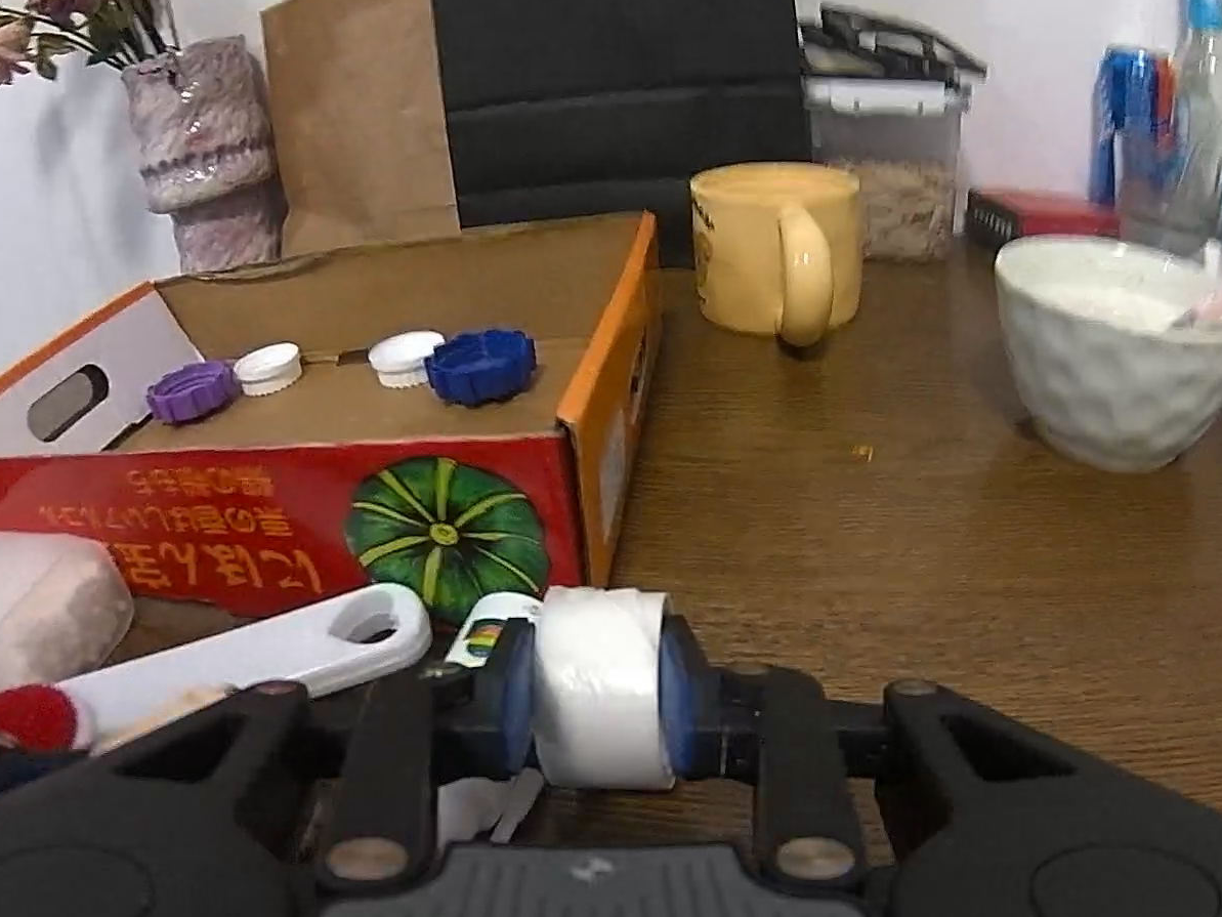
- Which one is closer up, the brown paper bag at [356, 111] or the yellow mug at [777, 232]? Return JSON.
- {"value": "yellow mug"}
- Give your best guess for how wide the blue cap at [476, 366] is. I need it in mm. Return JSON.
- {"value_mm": 52}
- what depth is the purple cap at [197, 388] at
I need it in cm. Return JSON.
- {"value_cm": 38.7}
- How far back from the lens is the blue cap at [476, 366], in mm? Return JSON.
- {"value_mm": 359}
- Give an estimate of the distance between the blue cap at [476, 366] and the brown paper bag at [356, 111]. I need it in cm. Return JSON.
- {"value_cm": 35.0}
